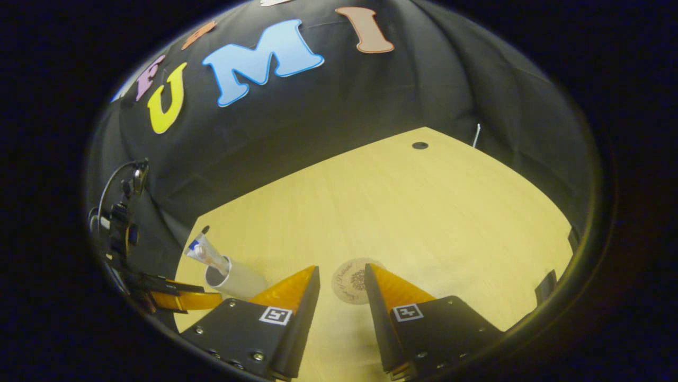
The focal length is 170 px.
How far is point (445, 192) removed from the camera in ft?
1.024

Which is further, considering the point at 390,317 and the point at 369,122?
the point at 369,122

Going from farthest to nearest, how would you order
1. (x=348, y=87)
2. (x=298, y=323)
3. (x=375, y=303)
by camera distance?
1. (x=348, y=87)
2. (x=375, y=303)
3. (x=298, y=323)

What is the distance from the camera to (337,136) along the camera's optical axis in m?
0.567

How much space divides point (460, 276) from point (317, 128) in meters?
0.587

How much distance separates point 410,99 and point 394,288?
0.678 metres

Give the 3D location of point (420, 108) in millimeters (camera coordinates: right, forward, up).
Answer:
(333, 511, 432)

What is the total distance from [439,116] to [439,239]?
1.951 ft

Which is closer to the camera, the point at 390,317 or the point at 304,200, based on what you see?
the point at 390,317

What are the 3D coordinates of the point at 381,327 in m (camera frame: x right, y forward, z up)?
(0.027, 0.075, -0.077)

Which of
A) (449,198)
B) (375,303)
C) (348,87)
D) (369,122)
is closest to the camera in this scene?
(375,303)

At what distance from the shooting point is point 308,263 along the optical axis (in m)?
0.310

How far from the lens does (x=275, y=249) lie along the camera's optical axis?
0.371 m

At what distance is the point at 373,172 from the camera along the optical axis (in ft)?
1.512

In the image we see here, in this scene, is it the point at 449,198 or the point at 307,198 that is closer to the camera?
the point at 449,198

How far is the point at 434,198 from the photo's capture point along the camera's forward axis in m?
0.315

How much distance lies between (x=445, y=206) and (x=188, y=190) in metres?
0.931

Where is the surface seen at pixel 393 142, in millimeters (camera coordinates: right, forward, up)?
(209, 554, 259)

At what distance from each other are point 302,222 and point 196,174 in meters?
0.541

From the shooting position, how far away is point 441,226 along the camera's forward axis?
26.2 centimetres

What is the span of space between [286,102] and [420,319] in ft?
1.949

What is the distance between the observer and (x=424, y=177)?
0.371 m

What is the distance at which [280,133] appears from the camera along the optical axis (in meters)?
0.513
